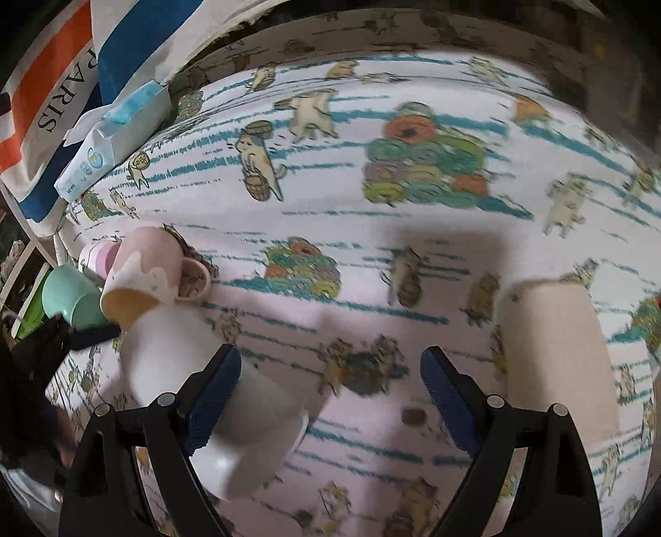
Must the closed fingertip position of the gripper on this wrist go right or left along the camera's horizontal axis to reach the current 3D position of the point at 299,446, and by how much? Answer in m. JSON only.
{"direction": "left", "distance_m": 0.023}

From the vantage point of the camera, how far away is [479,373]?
15.2 cm

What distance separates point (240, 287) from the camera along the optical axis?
0.241m

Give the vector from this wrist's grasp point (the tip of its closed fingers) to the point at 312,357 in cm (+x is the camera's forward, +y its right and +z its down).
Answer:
(5.7, -1.5, 2.3)

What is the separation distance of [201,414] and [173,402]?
0.010 m

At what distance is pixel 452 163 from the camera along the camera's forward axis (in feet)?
0.377

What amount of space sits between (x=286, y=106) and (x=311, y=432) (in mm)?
201

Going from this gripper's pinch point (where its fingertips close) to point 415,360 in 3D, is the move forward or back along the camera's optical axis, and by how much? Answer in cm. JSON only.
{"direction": "forward", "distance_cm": 4.0}

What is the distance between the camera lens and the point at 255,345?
0.200 meters

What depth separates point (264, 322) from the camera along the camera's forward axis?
0.698ft

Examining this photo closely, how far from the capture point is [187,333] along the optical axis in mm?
132

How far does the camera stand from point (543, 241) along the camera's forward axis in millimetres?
131

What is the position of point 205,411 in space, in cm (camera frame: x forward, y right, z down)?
(7.1, -4.3, 4.5)

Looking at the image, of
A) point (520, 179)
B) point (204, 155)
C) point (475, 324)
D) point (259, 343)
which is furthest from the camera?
point (259, 343)

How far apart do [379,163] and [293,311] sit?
139mm

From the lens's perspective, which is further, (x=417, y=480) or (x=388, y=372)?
(x=388, y=372)

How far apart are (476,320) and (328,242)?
13.3 cm

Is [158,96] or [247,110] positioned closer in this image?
[247,110]

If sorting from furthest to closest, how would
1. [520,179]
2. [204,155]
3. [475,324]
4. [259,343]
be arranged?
[259,343]
[475,324]
[204,155]
[520,179]

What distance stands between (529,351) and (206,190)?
0.818 ft

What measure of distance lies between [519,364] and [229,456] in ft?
0.557

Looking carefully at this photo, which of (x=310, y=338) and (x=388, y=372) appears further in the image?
(x=310, y=338)

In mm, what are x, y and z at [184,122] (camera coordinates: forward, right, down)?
(182, -143, -153)

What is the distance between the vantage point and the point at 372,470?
126mm

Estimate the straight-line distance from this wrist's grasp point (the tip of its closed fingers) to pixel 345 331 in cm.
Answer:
6.6

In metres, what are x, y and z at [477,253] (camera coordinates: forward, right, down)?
(0.158, 0.104, -0.018)

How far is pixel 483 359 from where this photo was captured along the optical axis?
0.517 ft
